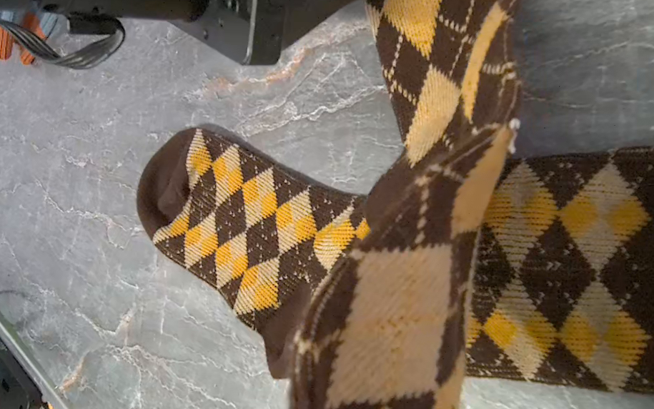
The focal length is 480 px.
- By how much does the camera's distance to the surface at (0, 74) exceed its distance to the surface at (485, 252)?
(1) 0.17 meters (2) 0.31 meters
- 2
- Of the surface at (435, 135) and the surface at (597, 361), which lies nearer to the camera?
(1) the surface at (597, 361) (2) the surface at (435, 135)
- 1
- how about the surface at (280, 85), is it farther than 0.6 meters from the camera
(1) No (2) Yes
- 1
- What's the camera's distance to the surface at (392, 57)?
(1) 0.50 meters (2) 0.23 meters (3) 1.07 meters
- 2
- From where this photo was taken, how far away is the surface at (571, 301)?
(1) 0.17 meters (2) 1.73 meters (3) 0.37 meters (4) 0.80 meters
- 1
